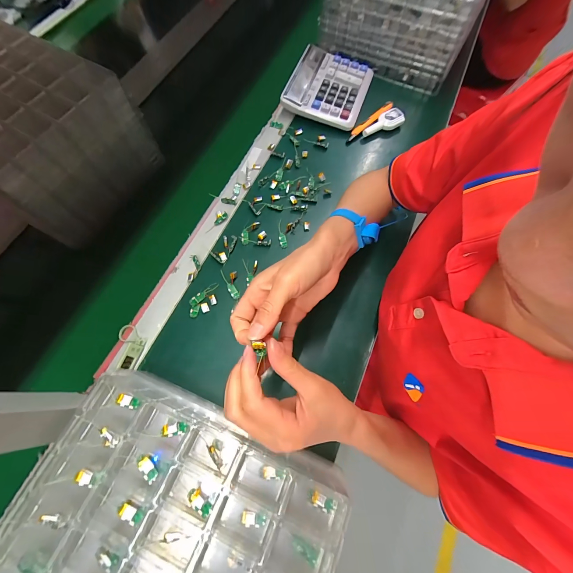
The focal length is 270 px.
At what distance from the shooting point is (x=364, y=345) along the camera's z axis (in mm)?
396

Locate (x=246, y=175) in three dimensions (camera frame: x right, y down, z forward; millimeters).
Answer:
(-75, -211, 508)

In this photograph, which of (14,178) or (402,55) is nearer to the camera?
(14,178)

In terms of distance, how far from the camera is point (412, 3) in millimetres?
493

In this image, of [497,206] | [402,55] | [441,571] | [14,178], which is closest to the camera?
[497,206]

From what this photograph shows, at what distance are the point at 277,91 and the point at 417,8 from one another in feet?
1.404

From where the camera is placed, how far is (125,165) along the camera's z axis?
18.76 inches

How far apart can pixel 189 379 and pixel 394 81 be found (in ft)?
2.406

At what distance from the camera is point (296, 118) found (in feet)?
1.793

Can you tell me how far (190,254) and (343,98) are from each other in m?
0.436

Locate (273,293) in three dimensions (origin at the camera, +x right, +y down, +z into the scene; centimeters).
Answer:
(-1.2, 0.6, 23.1)

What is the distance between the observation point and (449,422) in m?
0.237

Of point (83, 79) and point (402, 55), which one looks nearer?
point (83, 79)

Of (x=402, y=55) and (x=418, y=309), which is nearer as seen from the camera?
(x=418, y=309)

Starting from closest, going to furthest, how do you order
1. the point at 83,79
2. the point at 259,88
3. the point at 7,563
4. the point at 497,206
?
the point at 497,206 < the point at 7,563 < the point at 83,79 < the point at 259,88

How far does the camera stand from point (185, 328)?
40.5cm

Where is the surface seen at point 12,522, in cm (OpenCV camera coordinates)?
(-25.2, 21.7, 24.6)

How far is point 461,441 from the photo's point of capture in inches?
8.91

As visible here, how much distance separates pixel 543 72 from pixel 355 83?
41.1cm

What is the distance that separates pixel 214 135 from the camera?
0.935 metres

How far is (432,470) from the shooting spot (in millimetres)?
305

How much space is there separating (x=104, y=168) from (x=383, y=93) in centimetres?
57.3

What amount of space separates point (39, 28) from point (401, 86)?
3.173 ft
